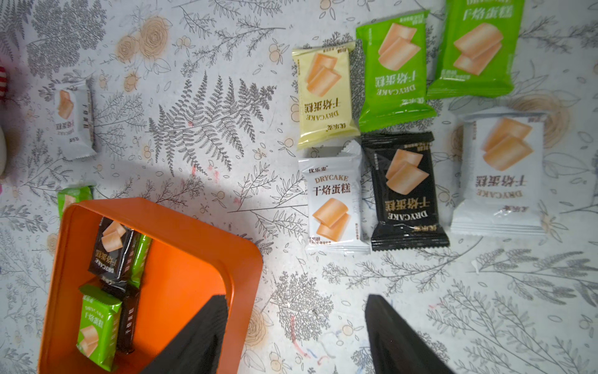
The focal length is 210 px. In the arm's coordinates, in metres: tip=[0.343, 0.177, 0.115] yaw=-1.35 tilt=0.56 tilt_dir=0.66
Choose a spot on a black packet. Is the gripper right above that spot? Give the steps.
Black packet: pixel (112, 246)
Spot straight below the gripper: (324, 254)
Error right in the picture ≈ -0.216 m
Error up in the picture ≈ -0.003 m
Picture right, in the arm's axes = (cos(yaw), sin(yaw)) = (cos(-1.35), sin(-1.35)) = (0.219, -0.976)
Picture up, in the arm's axes = (-sin(yaw), cos(yaw)) = (0.976, 0.219)
Move = error right × picture right + error up × picture up = -0.216 × (0.219, -0.976) + (-0.003) × (0.976, 0.219) = (-0.050, 0.210) m
Target = tip + move = (0.343, 0.177) + (-0.050, 0.210) = (0.293, 0.387) m
Distance to move = √((-0.050)² + 0.210²) = 0.216 m
Lined up (within 0.02 m)? 0.216 ≥ 0.02, so no
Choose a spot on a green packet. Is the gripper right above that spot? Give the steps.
Green packet: pixel (97, 324)
Spot straight below the gripper: (324, 254)
Error right in the picture ≈ -0.233 m
Error up in the picture ≈ -0.080 m
Picture right, in the arm's axes = (cos(yaw), sin(yaw)) = (cos(-1.35), sin(-1.35)) = (0.219, -0.976)
Picture up, in the arm's axes = (-sin(yaw), cos(yaw)) = (0.976, 0.219)
Move = error right × picture right + error up × picture up = -0.233 × (0.219, -0.976) + (-0.080) × (0.976, 0.219) = (-0.129, 0.210) m
Target = tip + move = (0.343, 0.177) + (-0.129, 0.210) = (0.214, 0.387) m
Distance to move = √((-0.129)² + 0.210²) = 0.246 m
Lined up (within 0.02 m)? 0.246 ≥ 0.02, so no
